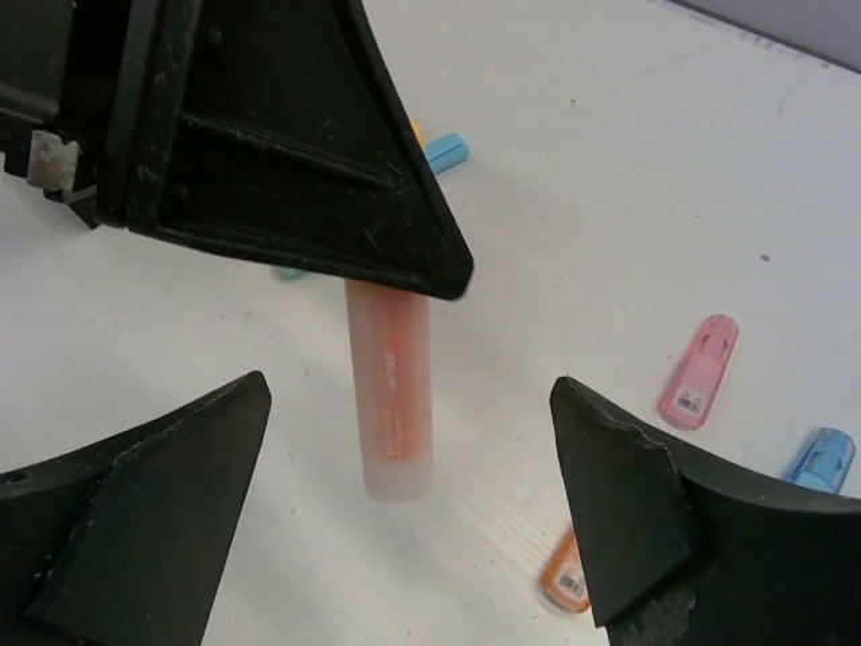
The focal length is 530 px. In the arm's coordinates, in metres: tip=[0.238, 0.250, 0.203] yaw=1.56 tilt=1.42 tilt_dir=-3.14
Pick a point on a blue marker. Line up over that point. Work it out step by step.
Blue marker: pixel (824, 464)
Where the gripper would land: (409, 393)
Offset right in the image ~ 0.221 m
Offset up in the image ~ 0.025 m (as if seen from straight overhead; perspective puts the point's pixel below the landing spot)
Image right, in the arm's axes = (cos(yaw), sin(yaw)) = (cos(1.56), sin(1.56)) = (0.011, 1.000)
Image up, in the arm's axes = (-sin(yaw), cos(yaw)) = (-1.000, 0.011)
Move = offset right * image right + offset up * image up = 0.221 * (0.011, 1.000) + 0.025 * (-1.000, 0.011) = (-0.023, 0.221) m
Target = tip + move = (0.238, 0.250) + (-0.023, 0.221) = (0.215, 0.471) m
Length of the move = sqrt((-0.023)**2 + 0.221**2) = 0.222 m
Lined up before the move (within 0.02 m)? 0.222 >= 0.02, so no
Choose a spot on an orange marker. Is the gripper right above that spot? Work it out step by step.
Orange marker: pixel (563, 582)
Where the gripper would land: (409, 393)
Offset right in the image ~ 0.065 m
Offset up in the image ~ -0.035 m
Image right, in the arm's axes = (cos(yaw), sin(yaw)) = (cos(1.56), sin(1.56)) = (0.011, 1.000)
Image up, in the arm's axes = (-sin(yaw), cos(yaw)) = (-1.000, 0.011)
Move = offset right * image right + offset up * image up = 0.065 * (0.011, 1.000) + (-0.035) * (-1.000, 0.011) = (0.036, 0.065) m
Target = tip + move = (0.238, 0.250) + (0.036, 0.065) = (0.274, 0.315) m
Length of the move = sqrt(0.036**2 + 0.065**2) = 0.074 m
Lined up (within 0.02 m)? 0.074 >= 0.02, so no
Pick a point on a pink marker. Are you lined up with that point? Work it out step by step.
Pink marker: pixel (692, 390)
Where the gripper would land: (409, 393)
Offset right in the image ~ 0.156 m
Offset up in the image ~ 0.072 m
Image right, in the arm's axes = (cos(yaw), sin(yaw)) = (cos(1.56), sin(1.56)) = (0.011, 1.000)
Image up, in the arm's axes = (-sin(yaw), cos(yaw)) = (-1.000, 0.011)
Move = offset right * image right + offset up * image up = 0.156 * (0.011, 1.000) + 0.072 * (-1.000, 0.011) = (-0.070, 0.157) m
Target = tip + move = (0.238, 0.250) + (-0.070, 0.157) = (0.168, 0.407) m
Length of the move = sqrt((-0.070)**2 + 0.157**2) = 0.172 m
Lined up (within 0.02 m)? 0.172 >= 0.02, so no
